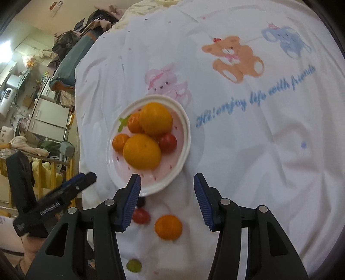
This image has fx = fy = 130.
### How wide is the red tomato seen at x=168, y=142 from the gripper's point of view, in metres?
About 0.030 m

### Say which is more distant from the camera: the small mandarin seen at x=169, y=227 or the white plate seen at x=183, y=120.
The white plate

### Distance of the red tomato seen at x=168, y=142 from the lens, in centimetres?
About 21.4 cm

